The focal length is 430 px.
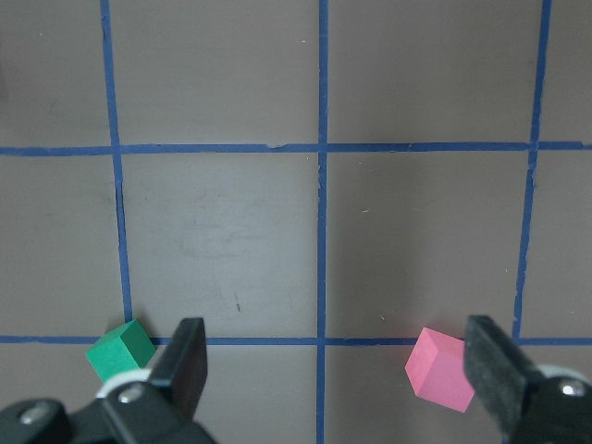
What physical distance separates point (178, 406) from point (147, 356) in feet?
1.455

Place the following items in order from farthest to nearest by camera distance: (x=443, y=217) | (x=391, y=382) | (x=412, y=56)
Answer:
(x=391, y=382) > (x=443, y=217) > (x=412, y=56)

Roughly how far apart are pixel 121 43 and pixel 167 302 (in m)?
0.303

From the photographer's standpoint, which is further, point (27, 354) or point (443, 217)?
point (27, 354)

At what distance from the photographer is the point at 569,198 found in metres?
0.500

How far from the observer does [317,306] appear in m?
0.528

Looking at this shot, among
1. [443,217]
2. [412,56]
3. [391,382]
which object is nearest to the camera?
[412,56]

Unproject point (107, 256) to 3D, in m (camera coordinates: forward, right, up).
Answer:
(0.521, -0.236, -0.044)

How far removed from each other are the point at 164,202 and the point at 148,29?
19.2 cm

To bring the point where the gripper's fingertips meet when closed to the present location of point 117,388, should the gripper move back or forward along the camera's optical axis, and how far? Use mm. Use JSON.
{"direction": "back", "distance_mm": 60}

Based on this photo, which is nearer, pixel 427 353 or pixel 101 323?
pixel 427 353

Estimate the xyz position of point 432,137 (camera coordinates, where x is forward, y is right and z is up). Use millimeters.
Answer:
(490, 146, 94)

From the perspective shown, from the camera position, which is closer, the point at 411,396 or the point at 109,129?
the point at 109,129

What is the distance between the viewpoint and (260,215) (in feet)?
1.670

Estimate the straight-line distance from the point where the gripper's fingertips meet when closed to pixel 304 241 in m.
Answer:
0.355

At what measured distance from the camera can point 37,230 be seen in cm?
51.6

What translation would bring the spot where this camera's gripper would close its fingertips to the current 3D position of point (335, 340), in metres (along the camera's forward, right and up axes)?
(0.377, 0.028, -0.110)

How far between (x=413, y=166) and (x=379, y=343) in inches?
8.70

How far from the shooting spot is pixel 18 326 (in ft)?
1.768

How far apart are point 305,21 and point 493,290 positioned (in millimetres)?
380

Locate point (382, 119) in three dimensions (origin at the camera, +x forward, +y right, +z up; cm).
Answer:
(48.7, 8.9, 11.3)

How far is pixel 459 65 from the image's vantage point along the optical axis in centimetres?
47.5

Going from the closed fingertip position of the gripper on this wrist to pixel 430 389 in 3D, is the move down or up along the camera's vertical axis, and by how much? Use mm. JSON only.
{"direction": "down", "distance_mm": 147}

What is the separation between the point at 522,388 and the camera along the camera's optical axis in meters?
0.107

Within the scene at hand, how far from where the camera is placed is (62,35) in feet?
1.562

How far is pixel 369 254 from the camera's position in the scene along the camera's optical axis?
516mm

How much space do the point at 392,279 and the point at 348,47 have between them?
271mm
